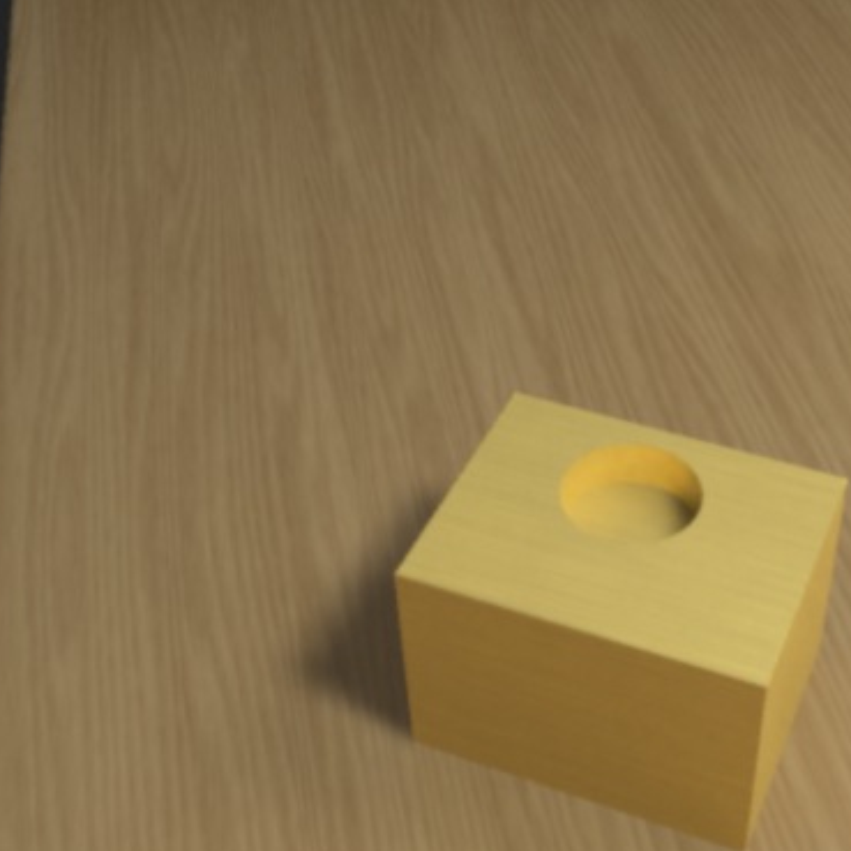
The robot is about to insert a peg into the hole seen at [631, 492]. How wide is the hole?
Approx. 3.4 centimeters.
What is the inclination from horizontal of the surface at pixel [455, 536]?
Approx. 0°.
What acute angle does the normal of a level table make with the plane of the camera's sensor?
Approx. 41°.
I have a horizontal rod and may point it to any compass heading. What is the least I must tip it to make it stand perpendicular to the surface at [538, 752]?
Approx. 0°.
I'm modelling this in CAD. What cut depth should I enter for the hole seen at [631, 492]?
Approx. 1.3 centimeters.
